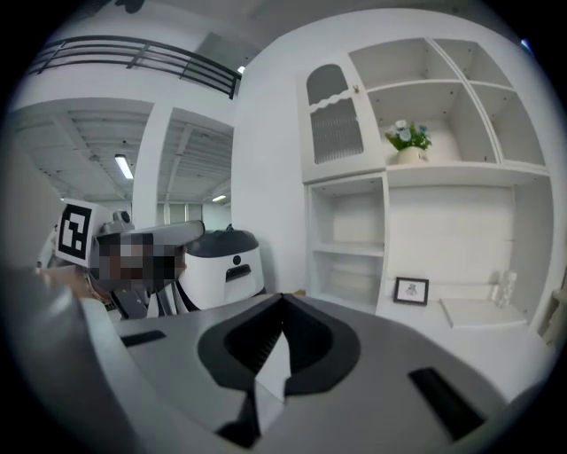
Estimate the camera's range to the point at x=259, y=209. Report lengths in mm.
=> Maybe 1101 mm.
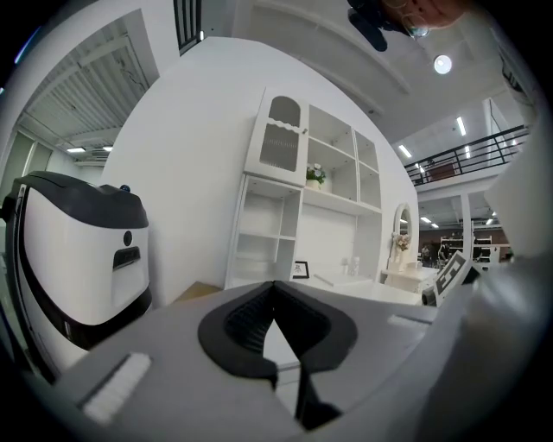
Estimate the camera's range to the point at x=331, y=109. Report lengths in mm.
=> Maybe 1122 mm.
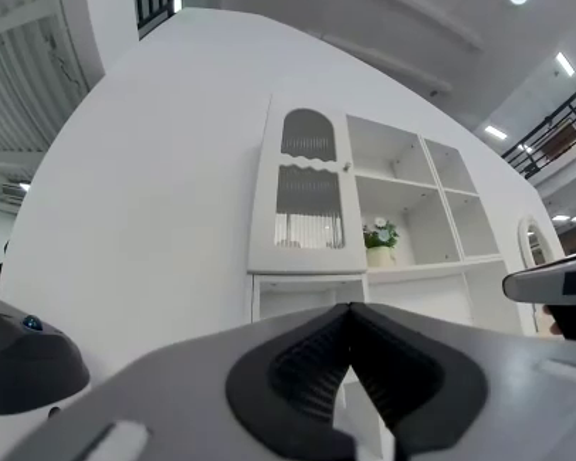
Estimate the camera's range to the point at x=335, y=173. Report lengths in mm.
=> Maybe 627 mm.
